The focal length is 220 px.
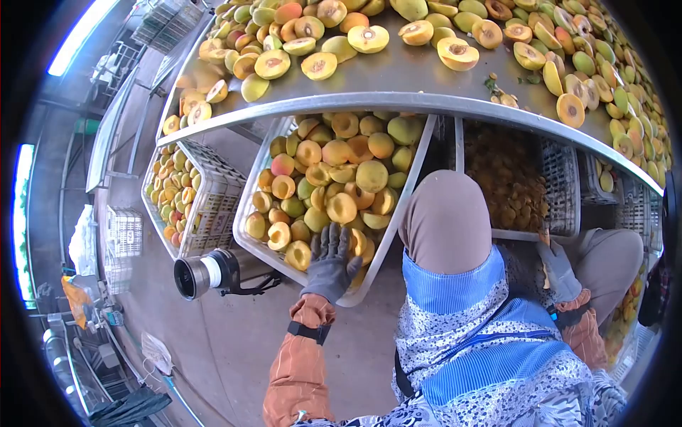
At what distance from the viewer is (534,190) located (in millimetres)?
451

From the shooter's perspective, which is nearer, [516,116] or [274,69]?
[516,116]

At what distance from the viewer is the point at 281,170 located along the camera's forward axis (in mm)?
481

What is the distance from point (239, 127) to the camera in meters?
0.431

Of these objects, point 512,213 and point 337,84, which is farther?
point 512,213

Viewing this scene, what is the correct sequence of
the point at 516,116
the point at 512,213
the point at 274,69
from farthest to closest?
the point at 512,213, the point at 274,69, the point at 516,116

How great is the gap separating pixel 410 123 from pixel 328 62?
209 mm

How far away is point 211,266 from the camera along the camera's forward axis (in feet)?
1.528

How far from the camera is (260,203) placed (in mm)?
503

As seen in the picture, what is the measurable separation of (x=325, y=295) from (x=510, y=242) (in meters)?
0.611

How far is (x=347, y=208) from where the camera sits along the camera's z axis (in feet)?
1.425

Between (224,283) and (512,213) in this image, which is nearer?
(512,213)

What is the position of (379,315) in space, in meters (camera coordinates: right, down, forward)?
(0.109, 0.329, 0.698)

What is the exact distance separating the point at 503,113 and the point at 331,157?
1.120ft

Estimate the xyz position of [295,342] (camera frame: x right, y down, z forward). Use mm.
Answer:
(-83, 192, 299)

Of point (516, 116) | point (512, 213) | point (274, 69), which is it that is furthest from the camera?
point (512, 213)

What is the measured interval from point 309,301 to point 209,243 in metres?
0.604

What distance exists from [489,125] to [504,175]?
192mm

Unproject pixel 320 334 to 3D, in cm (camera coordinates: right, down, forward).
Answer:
(-4.8, 19.4, 33.4)

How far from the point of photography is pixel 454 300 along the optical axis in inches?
10.20

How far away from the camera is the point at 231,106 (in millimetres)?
371

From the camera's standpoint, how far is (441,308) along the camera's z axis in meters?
0.269

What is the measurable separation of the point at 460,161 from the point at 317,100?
11.27 inches
